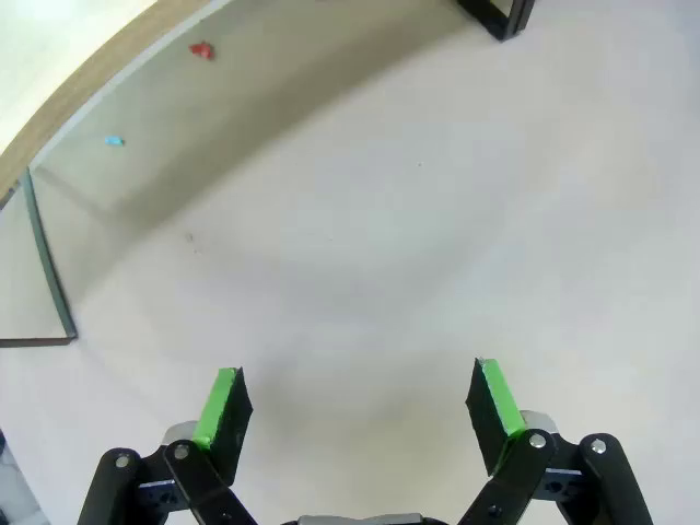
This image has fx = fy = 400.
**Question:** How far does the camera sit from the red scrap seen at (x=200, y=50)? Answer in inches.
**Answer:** 10.6 inches.

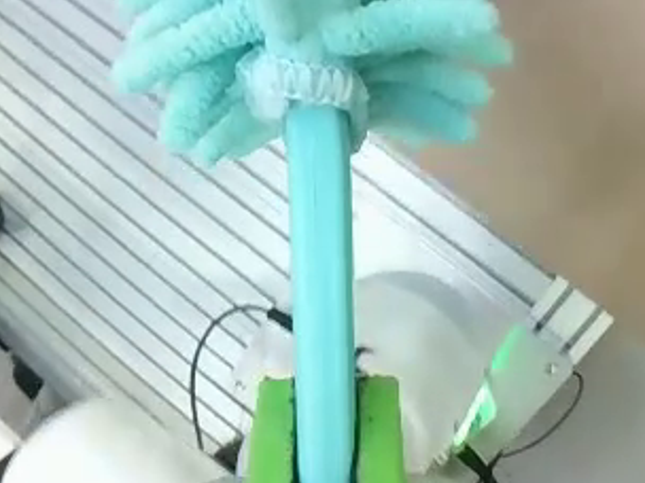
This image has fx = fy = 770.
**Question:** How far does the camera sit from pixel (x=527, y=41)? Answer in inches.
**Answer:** 16.9 inches.

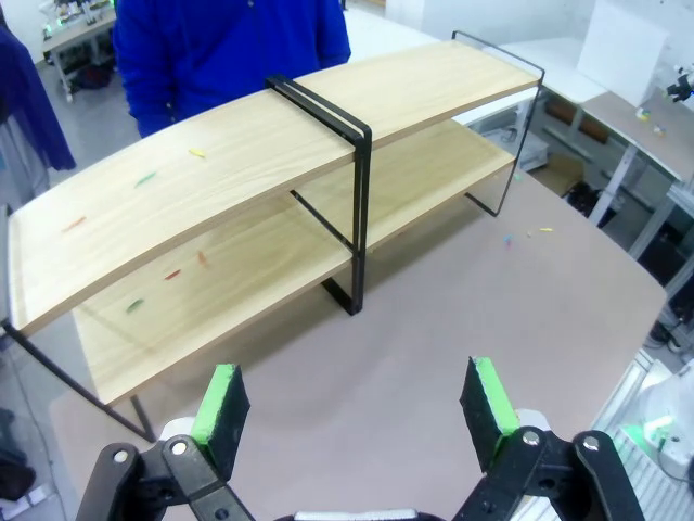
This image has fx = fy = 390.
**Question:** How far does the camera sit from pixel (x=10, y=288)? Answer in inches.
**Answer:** 11.8 inches.

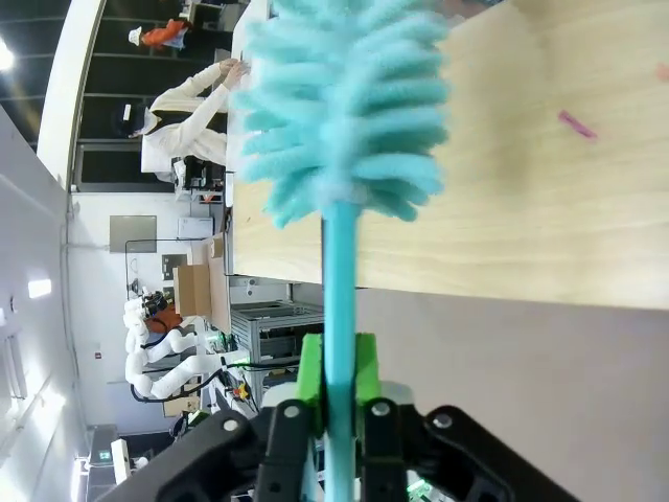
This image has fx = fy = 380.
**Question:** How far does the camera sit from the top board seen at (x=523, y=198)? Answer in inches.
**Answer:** 7.9 inches.

